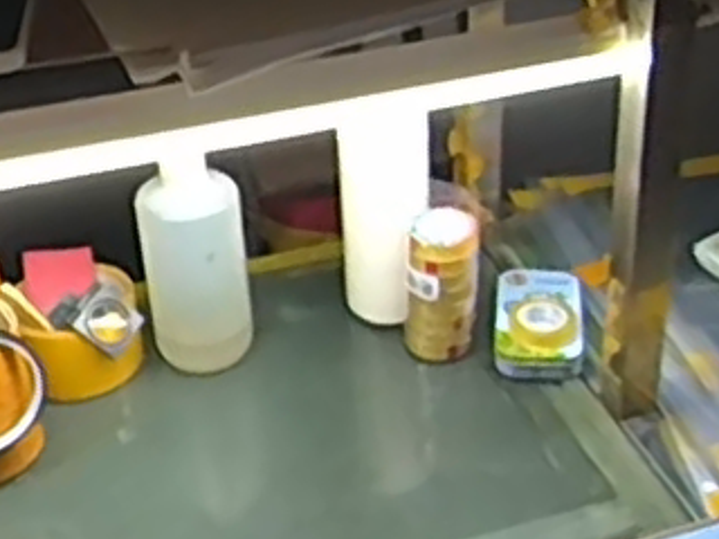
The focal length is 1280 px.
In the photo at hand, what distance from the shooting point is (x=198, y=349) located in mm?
948

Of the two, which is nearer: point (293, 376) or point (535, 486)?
point (535, 486)

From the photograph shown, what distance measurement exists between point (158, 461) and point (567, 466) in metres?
0.289

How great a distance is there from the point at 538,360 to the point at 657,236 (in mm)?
195

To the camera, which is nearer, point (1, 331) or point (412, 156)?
point (1, 331)

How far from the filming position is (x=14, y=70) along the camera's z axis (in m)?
0.673

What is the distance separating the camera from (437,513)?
0.859 m

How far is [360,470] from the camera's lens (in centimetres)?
88.8

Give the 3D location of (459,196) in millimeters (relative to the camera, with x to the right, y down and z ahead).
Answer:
(75, -55, 972)

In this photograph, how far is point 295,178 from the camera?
1.020 metres

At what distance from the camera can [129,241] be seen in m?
0.966

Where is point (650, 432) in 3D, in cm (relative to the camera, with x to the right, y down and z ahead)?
(20.3, 11.3, 90.8)

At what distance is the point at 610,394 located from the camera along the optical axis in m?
0.929

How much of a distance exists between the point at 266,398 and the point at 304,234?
162 millimetres

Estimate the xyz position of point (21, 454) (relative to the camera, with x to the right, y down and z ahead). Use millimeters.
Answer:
(-235, 129, 888)

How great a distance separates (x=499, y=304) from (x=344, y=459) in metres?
0.186

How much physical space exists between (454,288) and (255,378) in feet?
0.533

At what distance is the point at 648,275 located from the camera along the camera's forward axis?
1.057 meters

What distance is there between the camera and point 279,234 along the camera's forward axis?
105.0cm

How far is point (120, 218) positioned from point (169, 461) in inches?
7.19
